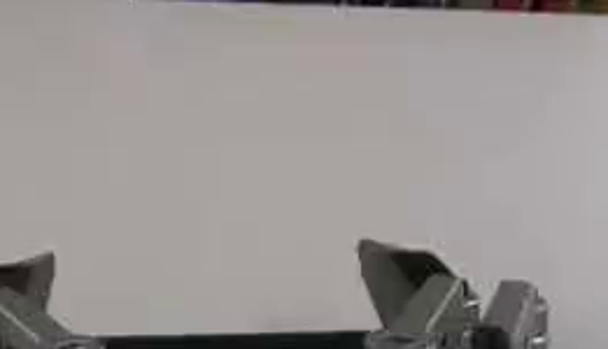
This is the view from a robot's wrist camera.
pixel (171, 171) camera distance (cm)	40.9
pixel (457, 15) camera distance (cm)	61.9
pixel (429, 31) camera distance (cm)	58.7
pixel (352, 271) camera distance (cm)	36.0
